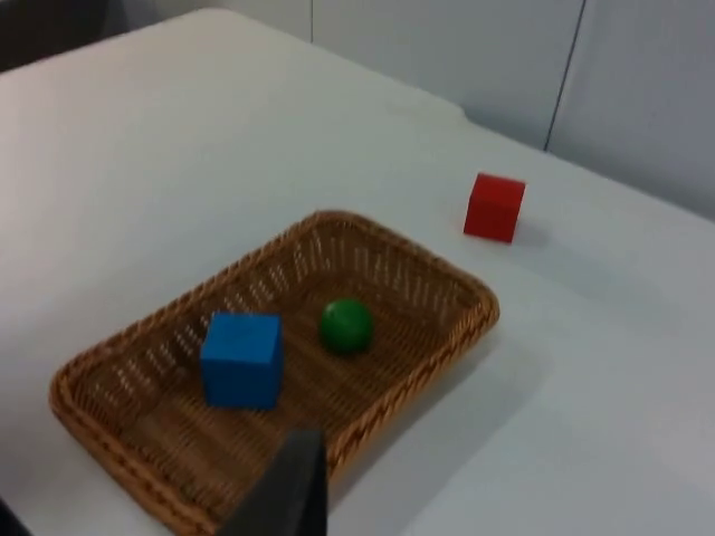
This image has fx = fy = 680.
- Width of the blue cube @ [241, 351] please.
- 5.9 centimeters
